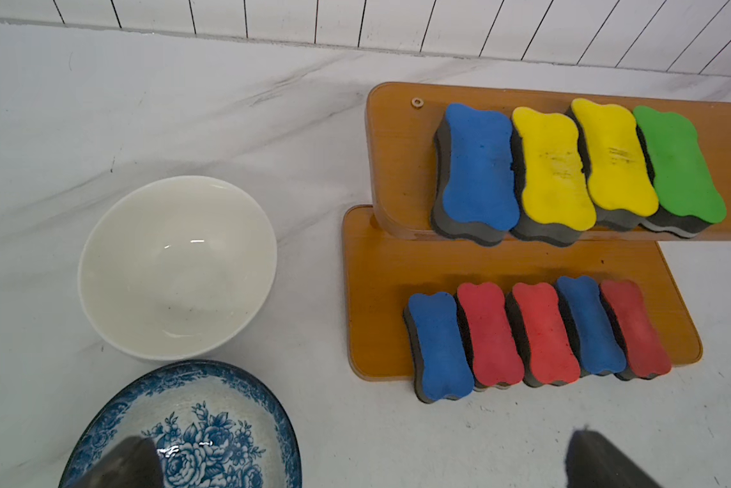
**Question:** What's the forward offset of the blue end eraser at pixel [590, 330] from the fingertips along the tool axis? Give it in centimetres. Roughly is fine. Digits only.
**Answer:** 18

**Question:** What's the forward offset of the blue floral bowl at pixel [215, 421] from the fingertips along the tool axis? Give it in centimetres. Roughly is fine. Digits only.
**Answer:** 12

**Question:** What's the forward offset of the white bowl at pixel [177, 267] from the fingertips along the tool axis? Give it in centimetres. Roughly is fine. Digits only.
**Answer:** 21

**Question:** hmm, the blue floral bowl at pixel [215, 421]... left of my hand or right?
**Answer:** left

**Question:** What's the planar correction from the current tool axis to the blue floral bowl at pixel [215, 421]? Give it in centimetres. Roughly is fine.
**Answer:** 8 to the left; 14 down

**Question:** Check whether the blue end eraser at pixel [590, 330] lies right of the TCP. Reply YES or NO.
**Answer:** YES

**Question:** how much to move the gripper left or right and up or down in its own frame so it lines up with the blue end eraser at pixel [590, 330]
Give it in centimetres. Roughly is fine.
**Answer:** 18 to the right; 13 down

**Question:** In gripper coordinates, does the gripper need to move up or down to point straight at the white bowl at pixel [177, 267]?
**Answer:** down

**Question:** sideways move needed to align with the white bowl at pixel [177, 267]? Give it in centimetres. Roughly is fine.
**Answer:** 13 to the left

